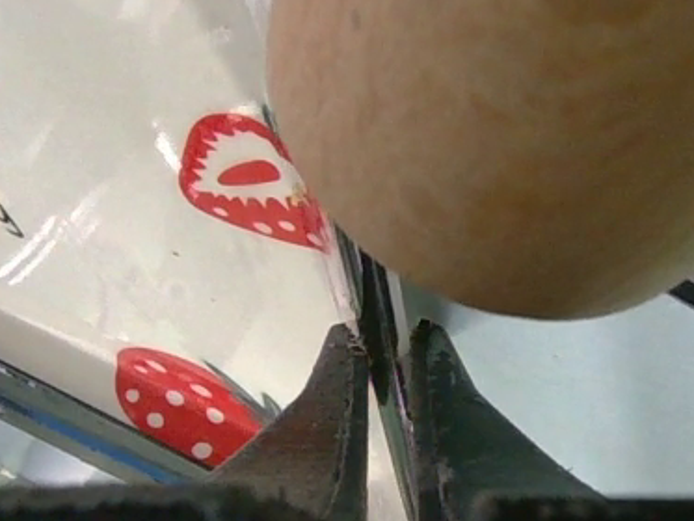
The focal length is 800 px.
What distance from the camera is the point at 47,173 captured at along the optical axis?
0.585 feet

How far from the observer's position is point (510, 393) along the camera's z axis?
0.519ft

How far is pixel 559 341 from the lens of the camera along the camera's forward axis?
0.438 feet

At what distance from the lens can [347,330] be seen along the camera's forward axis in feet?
0.465

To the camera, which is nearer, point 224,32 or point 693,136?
point 693,136

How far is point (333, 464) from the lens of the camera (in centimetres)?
8.3

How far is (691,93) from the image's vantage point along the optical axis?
0.161ft

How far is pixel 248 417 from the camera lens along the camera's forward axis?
0.246 metres

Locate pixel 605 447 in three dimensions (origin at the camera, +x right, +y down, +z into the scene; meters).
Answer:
(0.051, 0.037, 0.154)

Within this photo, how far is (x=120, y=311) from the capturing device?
0.230 m

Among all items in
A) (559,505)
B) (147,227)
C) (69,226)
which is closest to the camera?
(559,505)

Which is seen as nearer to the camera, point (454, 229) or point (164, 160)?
point (454, 229)

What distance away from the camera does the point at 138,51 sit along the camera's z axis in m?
0.122

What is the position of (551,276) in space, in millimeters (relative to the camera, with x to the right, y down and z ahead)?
(18, 1, 68)

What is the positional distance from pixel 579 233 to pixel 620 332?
0.064 metres

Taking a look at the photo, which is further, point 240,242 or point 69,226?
point 69,226

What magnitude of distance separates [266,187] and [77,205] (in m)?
0.068

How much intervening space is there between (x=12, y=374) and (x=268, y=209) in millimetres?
322

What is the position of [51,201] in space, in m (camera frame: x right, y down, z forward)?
(-0.068, -0.014, 0.190)

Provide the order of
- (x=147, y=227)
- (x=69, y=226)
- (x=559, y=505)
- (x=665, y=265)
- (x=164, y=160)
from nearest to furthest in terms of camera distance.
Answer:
(x=559, y=505)
(x=665, y=265)
(x=164, y=160)
(x=147, y=227)
(x=69, y=226)

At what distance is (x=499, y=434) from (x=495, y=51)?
52 mm

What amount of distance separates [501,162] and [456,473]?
0.034 metres
